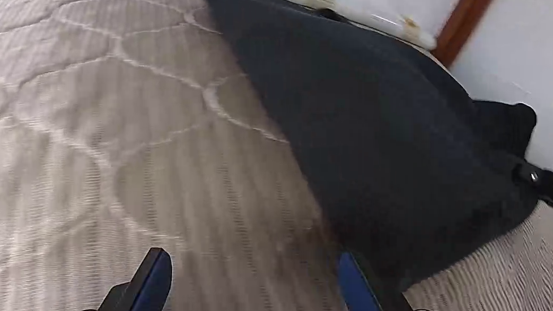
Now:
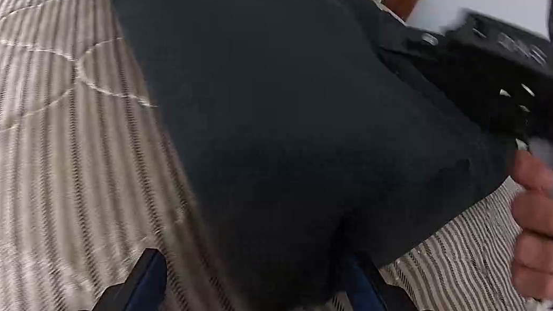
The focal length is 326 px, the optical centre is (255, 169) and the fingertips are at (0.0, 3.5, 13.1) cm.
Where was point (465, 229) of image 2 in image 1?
[492, 256]
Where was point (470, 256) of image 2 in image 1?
[496, 276]
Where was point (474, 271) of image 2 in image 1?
[497, 289]
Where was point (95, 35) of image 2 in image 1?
[216, 69]
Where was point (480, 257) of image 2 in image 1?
[504, 277]
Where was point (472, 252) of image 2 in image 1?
[498, 273]
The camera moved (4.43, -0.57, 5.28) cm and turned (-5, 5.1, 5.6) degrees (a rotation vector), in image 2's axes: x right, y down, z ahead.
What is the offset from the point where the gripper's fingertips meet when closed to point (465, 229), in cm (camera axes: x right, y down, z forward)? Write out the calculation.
Match in image 1: (492, 256)
Lens distortion: too large to triangulate
Estimated depth ≈ 18.3 cm
Right of the camera ≈ 14.1 cm
Down from the camera ≈ 4.1 cm
From the fingertips = (right, down, depth) - fingertips = (14.1, 4.1, 18.3) - (0.0, 3.5, 13.1) = (14.1, 0.6, 5.2) cm
Between the fingers? no
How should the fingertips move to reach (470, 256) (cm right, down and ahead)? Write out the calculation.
Match in image 1: (496, 276)
Lens distortion: too large to triangulate
Estimated depth ≈ 16.8 cm
Right of the camera ≈ 13.6 cm
Down from the camera ≈ 5.5 cm
From the fingertips = (right, down, depth) - fingertips = (13.6, 5.5, 16.8) - (0.0, 3.5, 13.1) = (13.6, 2.0, 3.7) cm
Between the fingers? no
